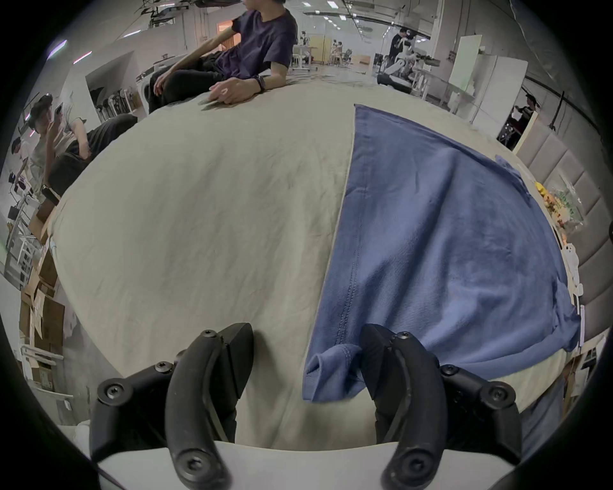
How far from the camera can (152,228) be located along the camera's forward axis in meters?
0.147

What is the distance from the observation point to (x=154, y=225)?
0.490 feet

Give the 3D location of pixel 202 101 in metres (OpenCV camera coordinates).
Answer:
(-0.327, -0.453, 0.391)

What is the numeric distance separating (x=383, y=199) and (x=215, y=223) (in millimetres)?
182

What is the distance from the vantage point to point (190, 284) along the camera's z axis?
125mm

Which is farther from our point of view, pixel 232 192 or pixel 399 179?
pixel 399 179

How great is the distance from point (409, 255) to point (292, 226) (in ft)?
0.376

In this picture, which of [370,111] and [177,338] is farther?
[370,111]

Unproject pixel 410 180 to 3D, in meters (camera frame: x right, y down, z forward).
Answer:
(0.143, -0.090, 0.215)

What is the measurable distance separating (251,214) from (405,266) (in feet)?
0.496

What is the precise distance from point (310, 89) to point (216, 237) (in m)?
0.524

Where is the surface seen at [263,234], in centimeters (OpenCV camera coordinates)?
(-3.6, -0.9, 14.8)

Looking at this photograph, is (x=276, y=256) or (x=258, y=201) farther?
(x=258, y=201)

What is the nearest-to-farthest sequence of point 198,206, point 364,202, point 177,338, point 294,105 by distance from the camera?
point 177,338, point 198,206, point 364,202, point 294,105

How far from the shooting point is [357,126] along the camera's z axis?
0.261 metres

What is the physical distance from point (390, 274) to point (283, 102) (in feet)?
1.337

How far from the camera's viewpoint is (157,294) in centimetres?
11.8

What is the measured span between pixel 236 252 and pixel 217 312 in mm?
50

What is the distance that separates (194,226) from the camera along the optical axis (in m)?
0.150

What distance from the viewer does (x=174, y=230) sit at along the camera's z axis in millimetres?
147

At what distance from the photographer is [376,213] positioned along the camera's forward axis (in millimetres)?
187

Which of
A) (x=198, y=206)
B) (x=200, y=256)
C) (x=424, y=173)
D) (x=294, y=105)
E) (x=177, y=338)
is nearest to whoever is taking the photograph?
(x=177, y=338)

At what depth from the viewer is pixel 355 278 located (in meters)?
0.148
